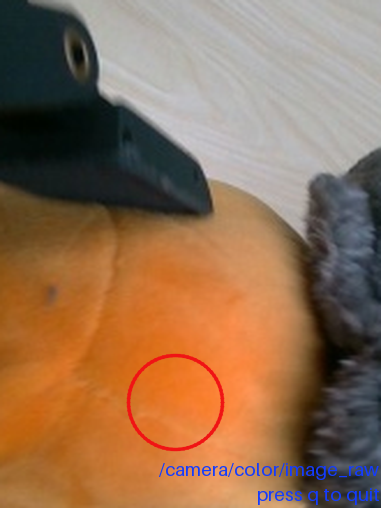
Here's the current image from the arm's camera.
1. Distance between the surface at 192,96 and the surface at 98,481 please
approximately 20.2 cm
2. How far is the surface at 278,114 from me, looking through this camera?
approximately 28.0 cm
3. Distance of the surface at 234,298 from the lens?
approximately 8.3 cm
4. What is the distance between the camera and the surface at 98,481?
approximately 7.5 cm
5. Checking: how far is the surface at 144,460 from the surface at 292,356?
approximately 3.0 cm
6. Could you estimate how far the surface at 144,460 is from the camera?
approximately 7.6 cm
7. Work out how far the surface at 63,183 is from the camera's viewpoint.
approximately 7.8 cm
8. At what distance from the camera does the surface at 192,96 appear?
approximately 24.5 cm
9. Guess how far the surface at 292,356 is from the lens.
approximately 8.4 cm
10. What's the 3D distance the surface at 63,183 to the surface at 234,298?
approximately 3.2 cm
